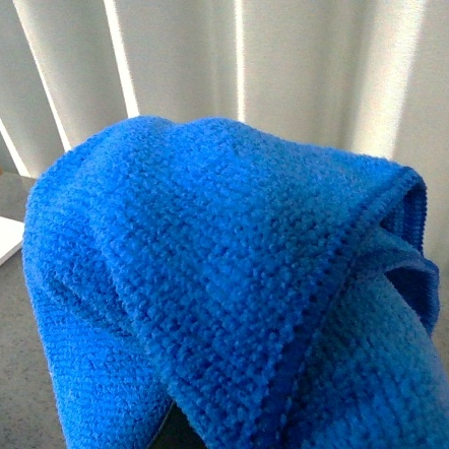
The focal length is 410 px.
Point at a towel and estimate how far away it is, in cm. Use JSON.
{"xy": [253, 306], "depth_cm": 6.2}
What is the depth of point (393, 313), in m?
0.069
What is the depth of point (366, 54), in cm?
39.2
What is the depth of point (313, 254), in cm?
6.4
